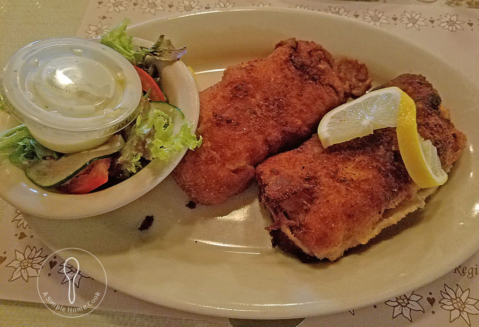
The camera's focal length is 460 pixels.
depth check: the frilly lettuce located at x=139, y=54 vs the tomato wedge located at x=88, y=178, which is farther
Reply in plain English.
The frilly lettuce is the more distant one.
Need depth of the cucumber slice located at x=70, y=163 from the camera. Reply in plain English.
The cucumber slice located at x=70, y=163 sits about 25.7 centimeters away.
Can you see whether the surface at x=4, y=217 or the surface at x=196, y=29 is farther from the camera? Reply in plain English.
Farther: the surface at x=196, y=29
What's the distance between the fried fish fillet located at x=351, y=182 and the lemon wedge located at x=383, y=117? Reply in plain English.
Roughly 4.3 centimeters in a straight line.
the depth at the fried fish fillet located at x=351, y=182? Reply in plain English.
It's roughly 27.4 centimeters from the lens.
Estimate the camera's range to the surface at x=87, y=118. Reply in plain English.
Approximately 24.4 centimeters.
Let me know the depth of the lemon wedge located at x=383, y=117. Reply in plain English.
Around 27.5 centimeters.
